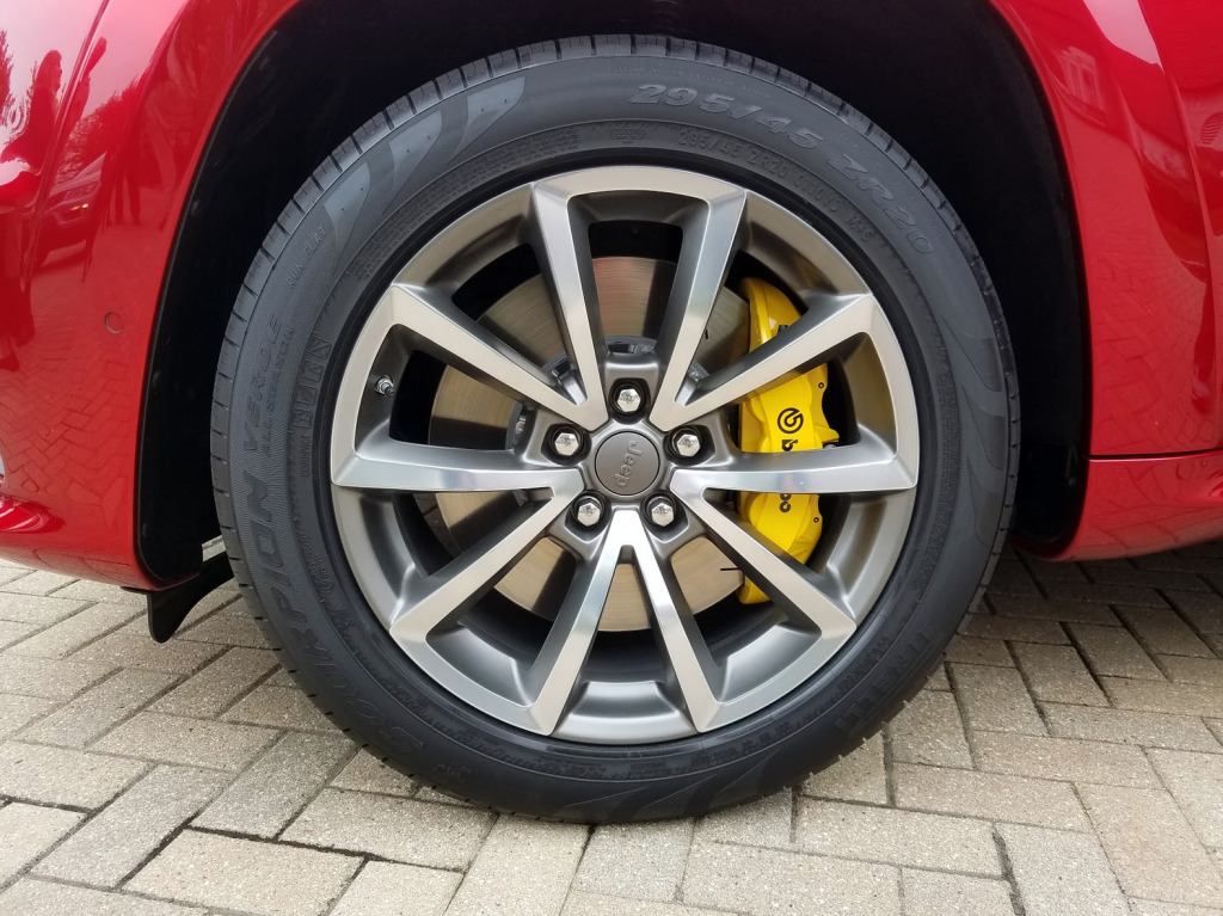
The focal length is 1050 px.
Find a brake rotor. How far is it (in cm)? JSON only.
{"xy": [496, 418], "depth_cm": 108.9}
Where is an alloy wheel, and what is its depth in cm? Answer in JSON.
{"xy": [546, 485], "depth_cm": 97.9}
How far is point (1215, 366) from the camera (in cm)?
94.7
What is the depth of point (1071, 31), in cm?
86.8
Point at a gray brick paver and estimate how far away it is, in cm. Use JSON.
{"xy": [133, 825], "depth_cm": 99.7}
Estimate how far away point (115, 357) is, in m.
0.916
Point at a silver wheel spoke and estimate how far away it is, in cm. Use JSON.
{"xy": [806, 471], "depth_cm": 97.5}
